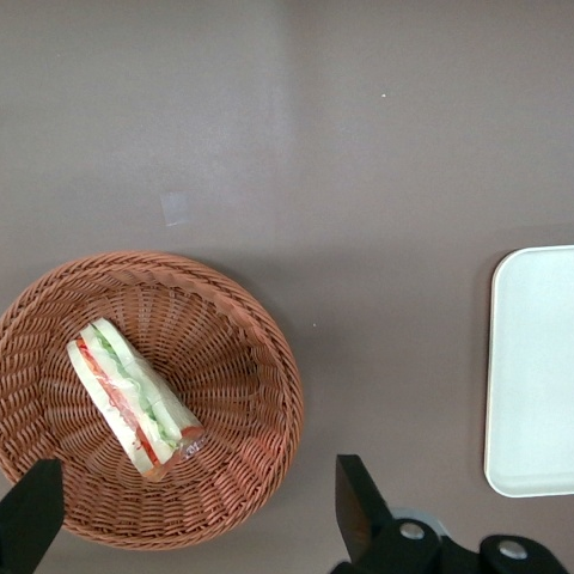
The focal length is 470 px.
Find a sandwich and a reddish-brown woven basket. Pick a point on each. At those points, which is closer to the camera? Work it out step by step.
Sandwich: at (133, 401), depth ~ 38.3 cm
Reddish-brown woven basket: at (240, 347), depth ~ 44.7 cm
Comparison: 38.3 < 44.7
Answer: sandwich
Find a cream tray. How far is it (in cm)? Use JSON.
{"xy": [549, 371], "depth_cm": 46.2}
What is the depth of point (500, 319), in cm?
45.2
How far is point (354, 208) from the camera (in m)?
0.44
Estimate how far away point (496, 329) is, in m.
0.45
